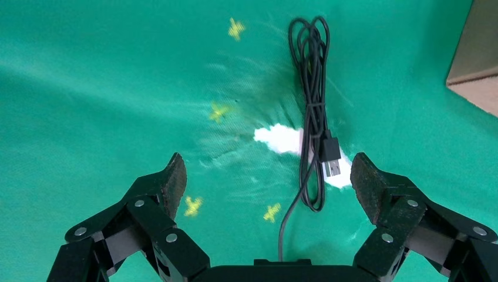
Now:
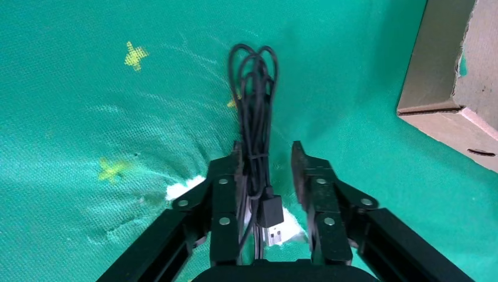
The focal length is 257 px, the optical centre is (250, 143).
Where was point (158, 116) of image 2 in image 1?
[251, 74]
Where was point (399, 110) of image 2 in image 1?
[448, 80]
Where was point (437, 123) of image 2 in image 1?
[486, 90]
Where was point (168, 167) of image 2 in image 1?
[257, 114]
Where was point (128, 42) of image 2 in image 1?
[231, 18]
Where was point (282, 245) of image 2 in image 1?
[342, 188]
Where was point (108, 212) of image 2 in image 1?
[213, 144]
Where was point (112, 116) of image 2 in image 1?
[219, 72]
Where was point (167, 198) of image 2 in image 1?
[255, 138]
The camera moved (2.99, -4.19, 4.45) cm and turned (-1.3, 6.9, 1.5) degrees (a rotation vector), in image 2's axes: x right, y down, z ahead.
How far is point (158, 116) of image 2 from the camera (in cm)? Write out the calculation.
Same point in image 1: (251, 74)
Lens distortion: small
Corrected for the turn = (251, 74) rotated by (1.3, -6.9, -1.5) degrees = (218, 68)
Parallax in x = 218 - 158 = 60 px
Pixels from centre = 218 - 250 = -32 px
Depth = (focal length × move right - pixels from centre × move ahead) / parallax = (257 × 2.99 - (-32) × 4.45) / 60 = (768.43 - (-142.4)) / 60 = 910.83 / 60 = 15.2 cm
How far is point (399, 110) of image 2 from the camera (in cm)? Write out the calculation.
Same point in image 1: (448, 80)
Lens distortion: small
Corrected for the turn = (448, 80) rotated by (1.3, -6.9, -1.5) degrees = (402, 75)
Parallax in y = 75 - 110 = -35 px
Pixels from centre = 75 - 143 = -68 px
Depth = (focal length × move down - pixels from centre × move ahead) / parallax = (257 × (-4.19) - (-68) × 4.45) / (-35) = (-1076.83 - (-302.6)) / (-35) = -774.23 / (-35) = 22.1 cm
